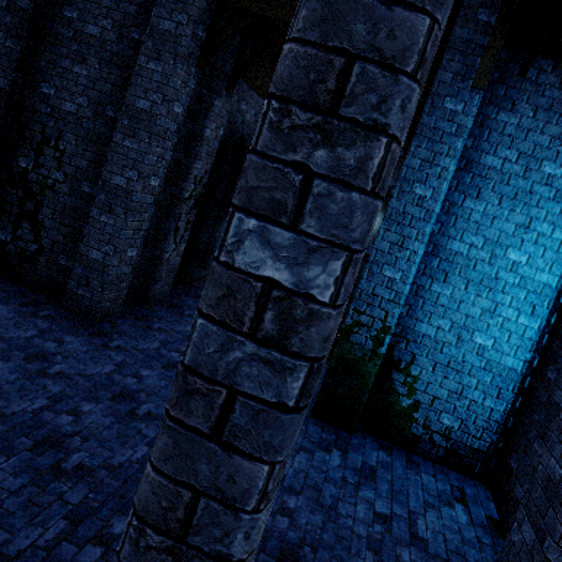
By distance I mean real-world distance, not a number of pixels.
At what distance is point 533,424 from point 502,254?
8.88ft

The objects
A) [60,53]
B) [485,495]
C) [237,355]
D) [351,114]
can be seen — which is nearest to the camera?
[351,114]

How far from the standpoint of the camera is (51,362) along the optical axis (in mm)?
7496

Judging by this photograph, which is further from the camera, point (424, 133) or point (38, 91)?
point (38, 91)

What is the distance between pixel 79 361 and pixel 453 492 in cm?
636

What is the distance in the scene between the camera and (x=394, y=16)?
1430mm

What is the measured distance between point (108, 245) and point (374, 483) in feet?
20.5

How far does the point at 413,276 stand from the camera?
8085mm

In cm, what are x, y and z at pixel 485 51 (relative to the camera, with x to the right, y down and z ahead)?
(329, -369, 700)

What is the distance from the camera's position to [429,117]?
7.42m

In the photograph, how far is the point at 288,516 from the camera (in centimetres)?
590

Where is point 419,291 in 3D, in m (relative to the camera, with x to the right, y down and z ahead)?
(2.45, 0.16, 8.09)

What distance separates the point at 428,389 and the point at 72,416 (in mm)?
5601

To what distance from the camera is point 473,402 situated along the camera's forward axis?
8.10m

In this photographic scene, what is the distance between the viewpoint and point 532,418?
7.33 m

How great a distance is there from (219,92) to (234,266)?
9627mm

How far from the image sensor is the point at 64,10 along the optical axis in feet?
29.7

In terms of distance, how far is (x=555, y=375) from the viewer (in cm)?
700

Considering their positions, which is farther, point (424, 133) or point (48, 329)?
point (48, 329)

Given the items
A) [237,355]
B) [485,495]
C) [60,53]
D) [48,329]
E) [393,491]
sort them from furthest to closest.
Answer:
[60,53] > [48,329] > [485,495] > [393,491] > [237,355]

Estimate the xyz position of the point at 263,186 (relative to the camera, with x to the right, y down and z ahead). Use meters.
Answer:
(-0.06, -0.33, 1.60)

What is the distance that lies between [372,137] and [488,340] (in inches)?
290

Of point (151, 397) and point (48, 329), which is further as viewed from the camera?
point (48, 329)
